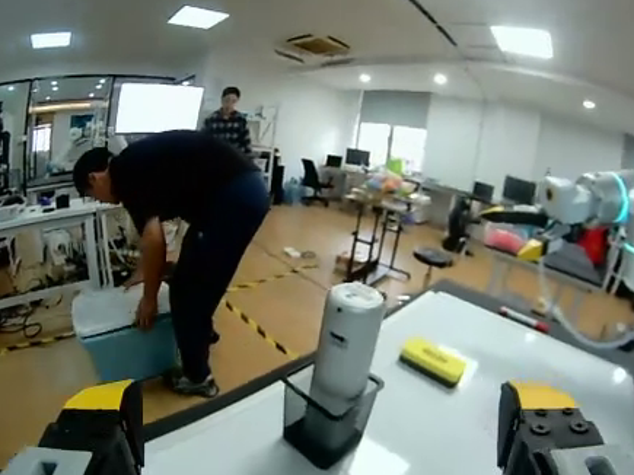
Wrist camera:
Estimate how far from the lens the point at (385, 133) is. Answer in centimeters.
approx. 523.9 centimeters
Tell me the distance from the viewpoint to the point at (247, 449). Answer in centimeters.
approx. 27.4 centimeters
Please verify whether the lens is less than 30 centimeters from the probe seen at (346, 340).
yes
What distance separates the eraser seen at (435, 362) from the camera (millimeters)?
approx. 424 millimeters
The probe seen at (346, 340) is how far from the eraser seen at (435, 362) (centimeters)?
approx. 27.4 centimeters
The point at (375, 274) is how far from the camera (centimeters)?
approx. 281.8 centimeters
